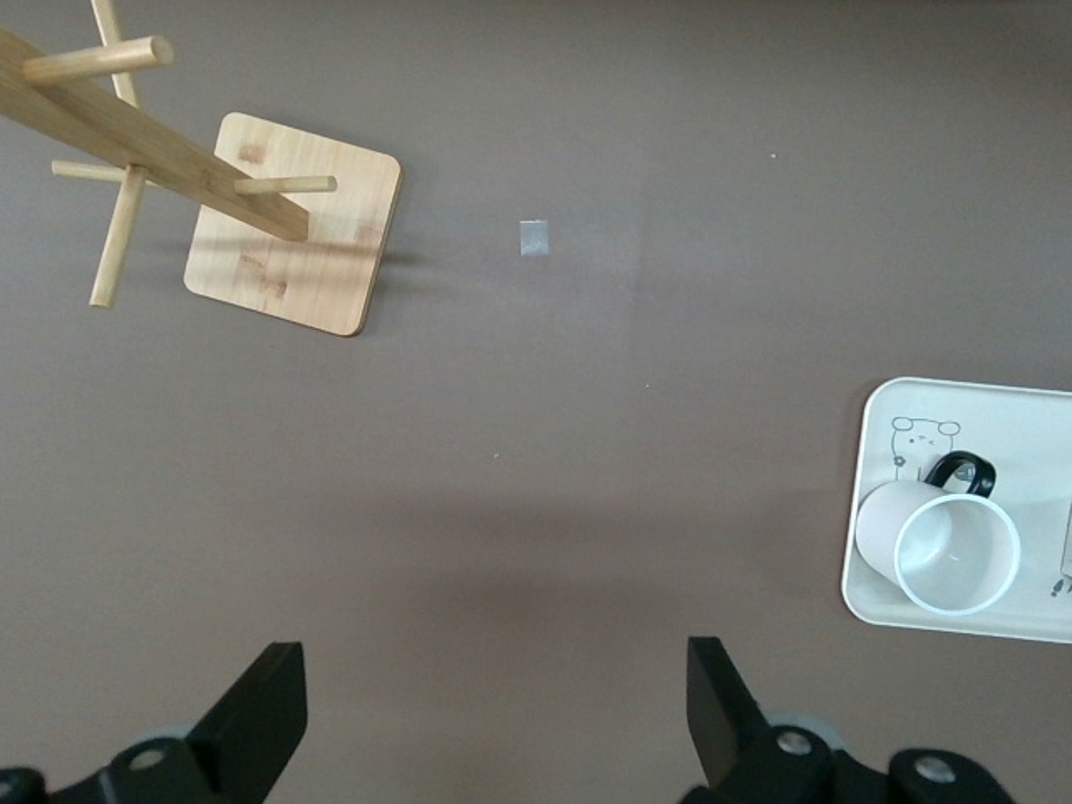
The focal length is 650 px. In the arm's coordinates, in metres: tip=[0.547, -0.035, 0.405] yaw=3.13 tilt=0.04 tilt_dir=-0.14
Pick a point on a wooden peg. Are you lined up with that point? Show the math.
Wooden peg: pixel (131, 188)
Spot straight below the gripper: (549, 440)
Error right in the image ≈ -0.214 m
Error up in the image ≈ 0.169 m
Image right, in the arm's axes = (cos(yaw), sin(yaw)) = (cos(3.13), sin(3.13)) = (-1.000, 0.012)
Image up, in the arm's axes = (-sin(yaw), cos(yaw)) = (-0.012, -1.000)
Move = error right × image right + error up × image up = -0.214 × (-1.000, 0.012) + 0.169 × (-0.012, -1.000) = (0.212, -0.172) m
New position = tip + move = (0.547, -0.035) + (0.212, -0.172) = (0.759, -0.207) m
Distance to move = √(0.212² + (-0.172)²) = 0.273 m
Lined up (within 0.02 m)? 0.273 ≥ 0.02, so no
